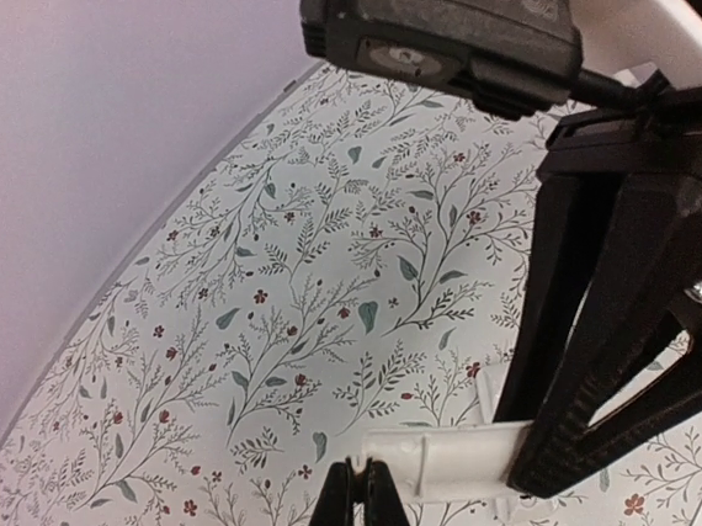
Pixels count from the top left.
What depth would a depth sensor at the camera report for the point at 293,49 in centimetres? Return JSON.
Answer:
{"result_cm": 65.7}
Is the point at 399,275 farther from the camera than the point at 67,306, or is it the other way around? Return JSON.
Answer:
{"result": "point at 67,306"}
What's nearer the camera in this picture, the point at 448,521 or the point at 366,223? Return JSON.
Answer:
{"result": "point at 448,521"}
